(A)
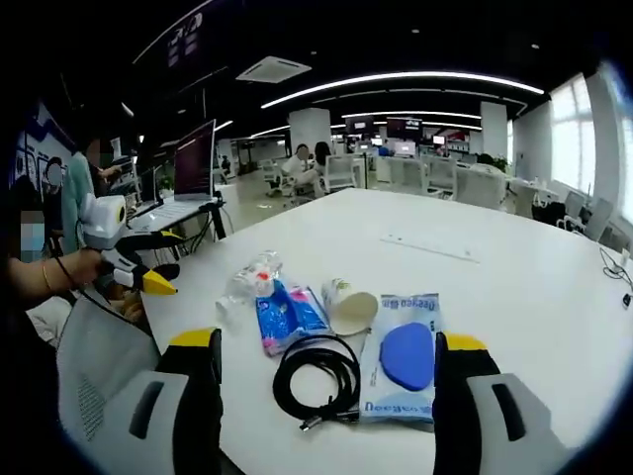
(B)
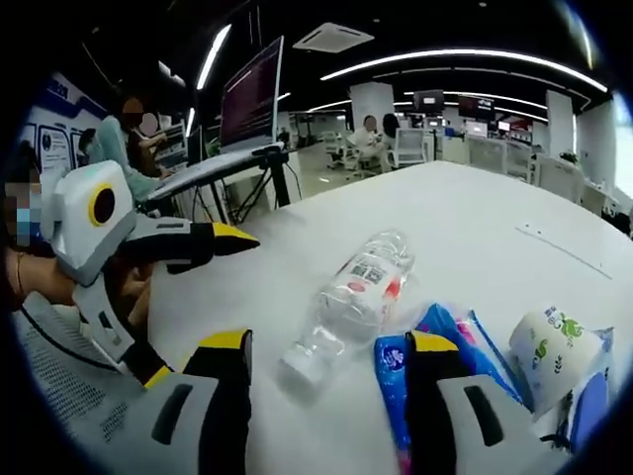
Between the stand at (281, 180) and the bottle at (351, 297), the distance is 48.0 cm.
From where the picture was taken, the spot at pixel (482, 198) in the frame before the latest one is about 148.8 cm away.
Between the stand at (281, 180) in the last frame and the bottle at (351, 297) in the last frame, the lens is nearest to the bottle.
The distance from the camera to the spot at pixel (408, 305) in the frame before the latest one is 30.6 cm.
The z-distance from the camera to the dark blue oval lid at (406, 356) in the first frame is 22.5 cm.
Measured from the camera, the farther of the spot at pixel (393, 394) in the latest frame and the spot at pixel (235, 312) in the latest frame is the spot at pixel (235, 312) in the latest frame.
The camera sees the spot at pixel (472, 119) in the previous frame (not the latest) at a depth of 407.8 cm.
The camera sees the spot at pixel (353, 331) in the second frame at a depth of 14.5 cm.
